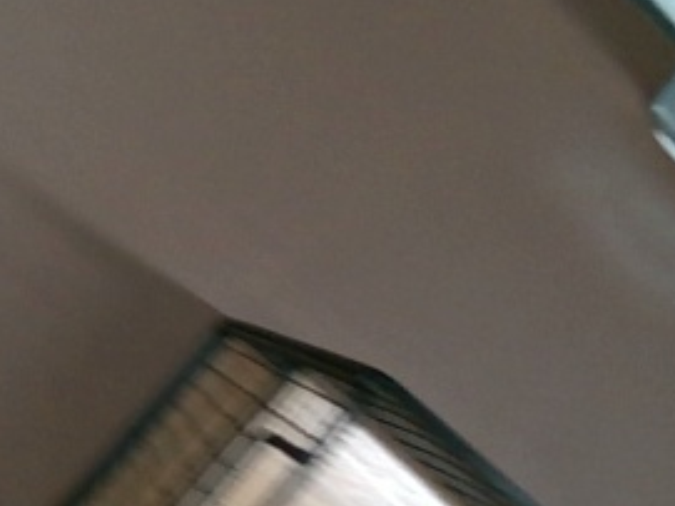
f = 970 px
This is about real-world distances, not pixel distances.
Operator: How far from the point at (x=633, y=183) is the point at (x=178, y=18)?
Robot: ~27.1 centimetres
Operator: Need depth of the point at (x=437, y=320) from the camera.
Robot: ~55.0 centimetres
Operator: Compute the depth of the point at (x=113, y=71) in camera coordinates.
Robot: ~50.4 centimetres
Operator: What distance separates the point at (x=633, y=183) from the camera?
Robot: ~58.2 centimetres
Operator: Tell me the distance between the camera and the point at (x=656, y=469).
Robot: ~58.6 centimetres
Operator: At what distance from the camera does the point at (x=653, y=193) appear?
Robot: ~58.5 centimetres
